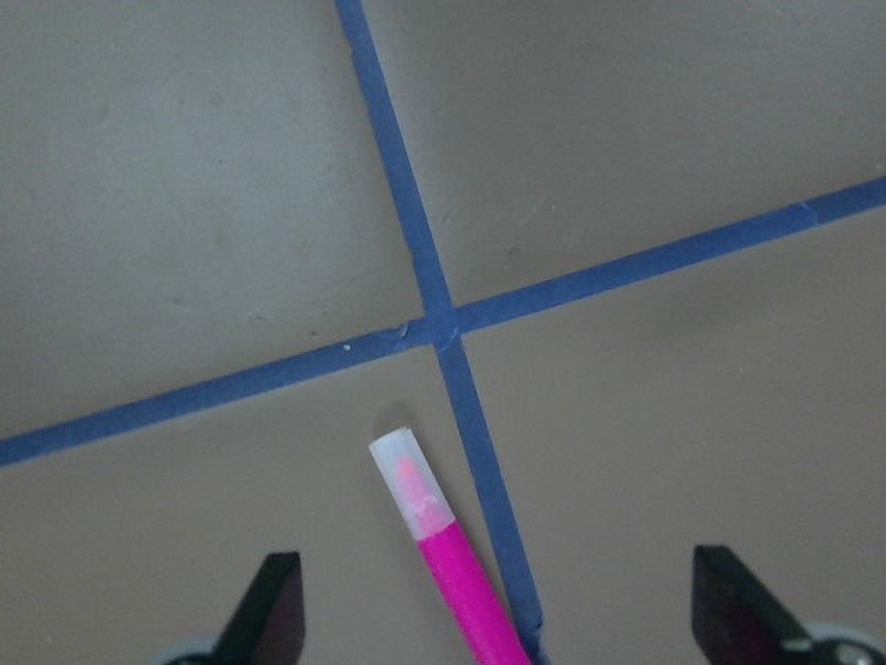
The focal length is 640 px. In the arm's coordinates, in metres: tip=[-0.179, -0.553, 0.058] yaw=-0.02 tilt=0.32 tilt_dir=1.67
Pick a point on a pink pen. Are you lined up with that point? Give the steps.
Pink pen: at (463, 582)
Where the gripper would land: (489, 538)
Gap right in the picture ≈ -0.010 m
Gap up in the picture ≈ -0.012 m
Picture right, in the arm's axes = (cos(yaw), sin(yaw)) = (cos(-0.02), sin(-0.02)) = (1.000, -0.020)
Picture up, in the arm's axes = (-sin(yaw), cos(yaw)) = (0.020, 1.000)
Move = gap right * picture right + gap up * picture up = -0.010 * (1.000, -0.020) + (-0.012) * (0.020, 1.000) = (-0.010, -0.012) m
Goal = tip + move = (-0.179, -0.553) + (-0.010, -0.012) = (-0.189, -0.565) m
Distance to move = sqrt((-0.010)^2 + (-0.012)^2) = 0.016 m
Lined up (within 0.02 m)? 0.016 < 0.02, so yes
